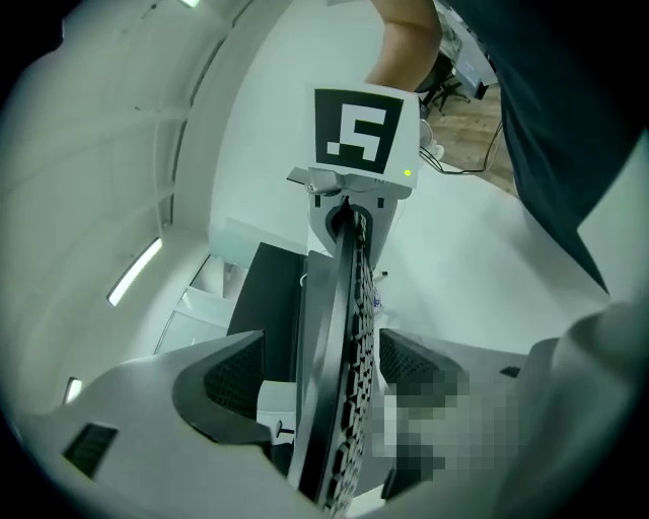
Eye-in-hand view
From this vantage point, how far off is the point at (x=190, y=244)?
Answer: 2.849 m
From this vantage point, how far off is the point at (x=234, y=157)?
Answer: 2.013 m
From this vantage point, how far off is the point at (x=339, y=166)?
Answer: 0.100 m
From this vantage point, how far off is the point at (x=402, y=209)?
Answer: 0.579 m
